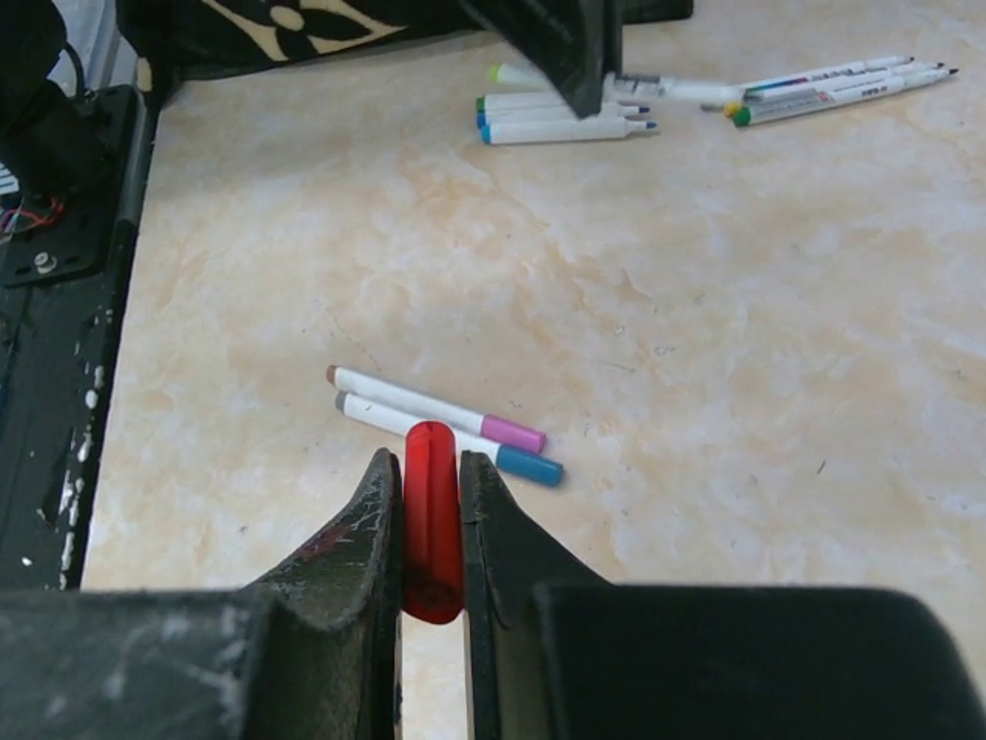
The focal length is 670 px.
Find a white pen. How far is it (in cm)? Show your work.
Position in the image: (523, 131)
Endpoints: (483, 134), (655, 127)
Size in the image = √((655 − 483)² + (134 − 127)²) = 172 px
True size ≈ 11.0 cm
Distance from the camera = focal length × true size ÷ size in the image = 670 × 11.0 ÷ 172 = 42.8 cm
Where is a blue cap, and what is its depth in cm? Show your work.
Position in the image: (536, 469)
Endpoints: (496, 455), (561, 476)
Size in the image = √((561 − 496)² + (476 − 455)²) = 68 px
True size ≈ 3.2 cm
Distance from the camera = focal length × true size ÷ size in the image = 670 × 3.2 ÷ 68 = 31.5 cm
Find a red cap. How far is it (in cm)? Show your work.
Position in the image: (432, 515)
Endpoints: (433, 421), (433, 623)
Size in the image = 623 − 421 = 202 px
True size ≈ 4.0 cm
Distance from the camera = focal length × true size ÷ size in the image = 670 × 4.0 ÷ 202 = 13.3 cm
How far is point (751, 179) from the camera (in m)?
0.391
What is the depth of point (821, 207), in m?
0.372
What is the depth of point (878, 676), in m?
0.032
